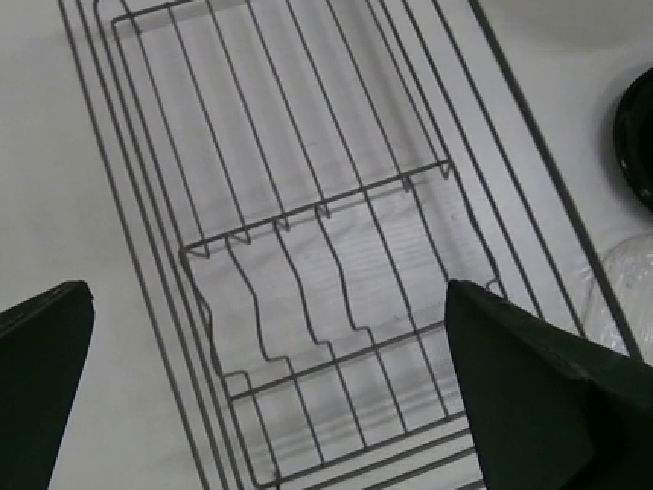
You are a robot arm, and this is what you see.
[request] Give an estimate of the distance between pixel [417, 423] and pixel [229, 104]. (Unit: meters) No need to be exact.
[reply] 0.28 m
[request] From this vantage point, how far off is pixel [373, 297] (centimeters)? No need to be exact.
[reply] 44 cm
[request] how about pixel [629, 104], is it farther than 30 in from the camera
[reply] No
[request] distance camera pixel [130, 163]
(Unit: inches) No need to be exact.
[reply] 17 in
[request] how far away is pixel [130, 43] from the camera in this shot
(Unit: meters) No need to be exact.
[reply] 0.46 m
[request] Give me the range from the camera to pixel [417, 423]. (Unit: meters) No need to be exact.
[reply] 0.43 m
